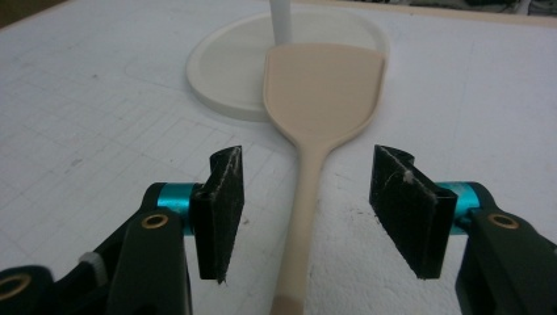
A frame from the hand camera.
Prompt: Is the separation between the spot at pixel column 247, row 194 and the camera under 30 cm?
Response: yes

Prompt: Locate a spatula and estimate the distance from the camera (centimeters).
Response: column 315, row 131, 21.3 cm

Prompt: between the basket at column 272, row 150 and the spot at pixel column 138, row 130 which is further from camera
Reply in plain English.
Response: I don't see the basket anywhere in the frame.

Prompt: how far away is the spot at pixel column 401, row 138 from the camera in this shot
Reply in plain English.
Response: The spot at pixel column 401, row 138 appears at a camera distance of 20.8 cm.

